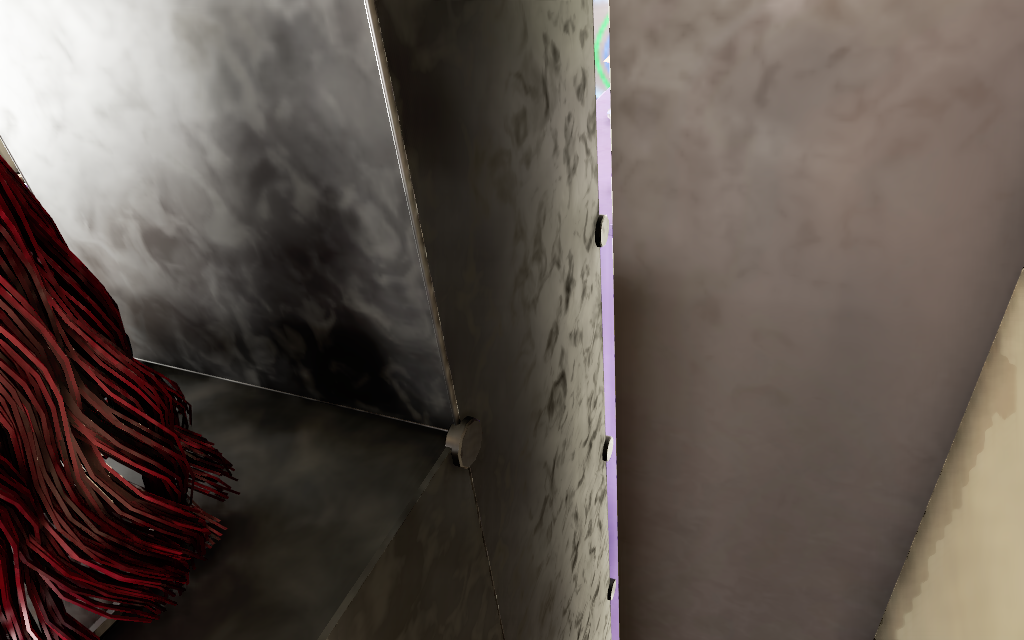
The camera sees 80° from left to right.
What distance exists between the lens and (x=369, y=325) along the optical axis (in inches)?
14.72

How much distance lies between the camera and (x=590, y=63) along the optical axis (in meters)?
0.538

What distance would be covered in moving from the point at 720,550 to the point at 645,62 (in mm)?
516

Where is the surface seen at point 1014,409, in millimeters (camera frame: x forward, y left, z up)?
(389, -317, -57)

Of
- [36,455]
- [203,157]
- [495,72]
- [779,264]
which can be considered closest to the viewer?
[36,455]

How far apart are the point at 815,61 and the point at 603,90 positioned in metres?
2.857

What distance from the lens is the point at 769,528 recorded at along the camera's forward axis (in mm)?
629

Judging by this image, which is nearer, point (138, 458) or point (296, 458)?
point (138, 458)

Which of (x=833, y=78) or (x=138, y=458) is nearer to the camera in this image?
(x=138, y=458)

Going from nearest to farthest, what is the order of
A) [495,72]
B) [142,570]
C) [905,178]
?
[142,570] < [495,72] < [905,178]

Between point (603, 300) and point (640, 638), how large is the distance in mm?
528

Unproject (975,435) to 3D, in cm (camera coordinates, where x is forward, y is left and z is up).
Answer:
(45.0, -33.8, -8.4)

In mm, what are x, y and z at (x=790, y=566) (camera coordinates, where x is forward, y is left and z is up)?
(647, -292, -259)

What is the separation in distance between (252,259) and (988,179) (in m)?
0.464

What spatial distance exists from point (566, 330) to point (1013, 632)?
0.368 m

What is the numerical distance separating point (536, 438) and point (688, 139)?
27.5 centimetres

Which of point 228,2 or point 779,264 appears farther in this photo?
point 779,264

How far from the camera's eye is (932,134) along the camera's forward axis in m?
0.387

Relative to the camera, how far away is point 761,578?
2.215 ft

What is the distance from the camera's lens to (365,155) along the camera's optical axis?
30.5cm

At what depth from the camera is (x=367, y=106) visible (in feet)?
0.946

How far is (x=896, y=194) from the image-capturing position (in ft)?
1.359

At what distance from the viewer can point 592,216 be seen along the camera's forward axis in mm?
608
